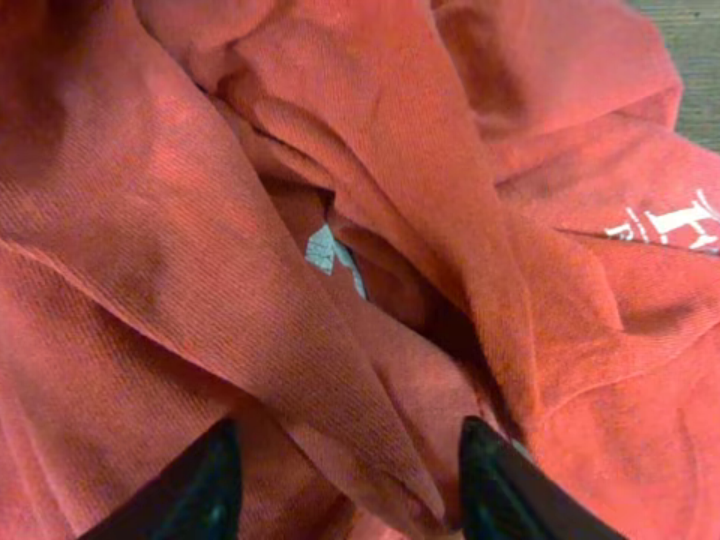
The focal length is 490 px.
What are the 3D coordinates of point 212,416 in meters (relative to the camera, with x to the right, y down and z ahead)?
(-0.029, 0.028, 0.094)

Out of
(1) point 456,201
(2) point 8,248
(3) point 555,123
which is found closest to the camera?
(2) point 8,248

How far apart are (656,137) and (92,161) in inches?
6.54

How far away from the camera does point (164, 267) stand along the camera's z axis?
0.295ft

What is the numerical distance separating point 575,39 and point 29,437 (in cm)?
17.8

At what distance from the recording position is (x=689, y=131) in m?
0.20

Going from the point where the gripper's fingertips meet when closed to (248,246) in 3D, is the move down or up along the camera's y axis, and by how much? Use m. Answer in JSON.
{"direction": "up", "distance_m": 0.038}

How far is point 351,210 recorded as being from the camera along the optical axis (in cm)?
11.1

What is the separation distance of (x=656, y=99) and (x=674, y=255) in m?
0.06

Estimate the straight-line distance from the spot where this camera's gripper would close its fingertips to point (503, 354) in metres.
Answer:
0.04

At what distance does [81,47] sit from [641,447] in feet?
0.52

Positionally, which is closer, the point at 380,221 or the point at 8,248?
the point at 8,248

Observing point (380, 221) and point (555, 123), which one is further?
point (555, 123)

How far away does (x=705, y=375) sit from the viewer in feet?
0.43

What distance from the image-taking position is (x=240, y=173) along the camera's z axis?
0.10 metres

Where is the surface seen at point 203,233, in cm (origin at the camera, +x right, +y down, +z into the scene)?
(-3.0, -0.7, 9.3)

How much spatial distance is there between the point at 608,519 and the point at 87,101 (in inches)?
6.21

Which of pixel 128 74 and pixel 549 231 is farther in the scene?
pixel 549 231

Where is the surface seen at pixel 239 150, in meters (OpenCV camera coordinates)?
(-0.026, -0.025, 0.103)

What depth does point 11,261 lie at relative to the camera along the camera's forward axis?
8.6 centimetres

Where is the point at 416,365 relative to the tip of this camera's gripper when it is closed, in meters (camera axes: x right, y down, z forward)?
(0.015, -0.013, 0.013)

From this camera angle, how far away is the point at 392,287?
4.71 inches

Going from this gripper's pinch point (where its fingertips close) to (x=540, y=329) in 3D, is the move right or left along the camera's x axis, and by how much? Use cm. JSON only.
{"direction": "right", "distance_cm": 4.6}

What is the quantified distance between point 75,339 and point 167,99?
0.167 feet

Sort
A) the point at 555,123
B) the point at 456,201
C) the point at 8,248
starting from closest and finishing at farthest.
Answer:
the point at 8,248 < the point at 456,201 < the point at 555,123

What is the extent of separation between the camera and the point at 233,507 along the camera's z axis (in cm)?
9.0

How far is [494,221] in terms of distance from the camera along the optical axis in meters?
0.11
